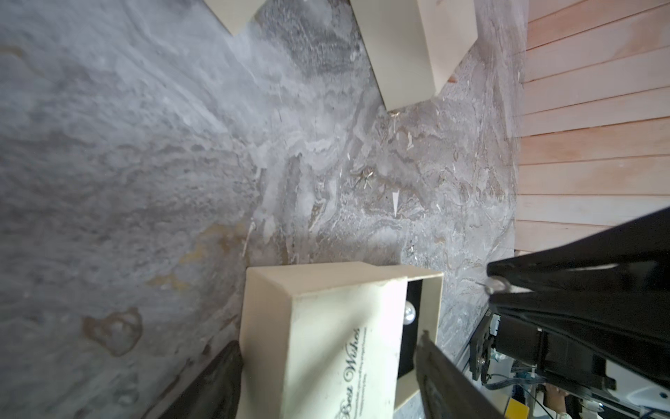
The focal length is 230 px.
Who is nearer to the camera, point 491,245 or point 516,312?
Of point 491,245 and point 516,312, the camera is closer to point 516,312.

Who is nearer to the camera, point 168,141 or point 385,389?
Of point 168,141 and point 385,389, the camera is closer to point 168,141.

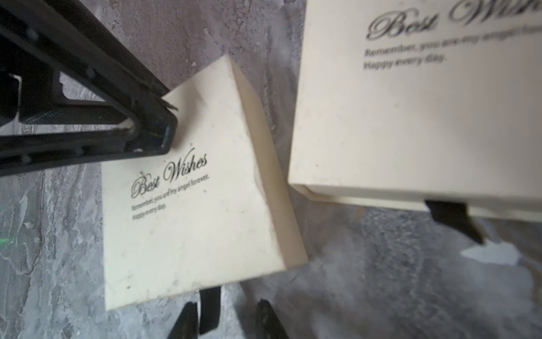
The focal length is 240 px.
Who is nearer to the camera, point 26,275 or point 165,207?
Of point 26,275 and point 165,207, the camera is closer to point 165,207.

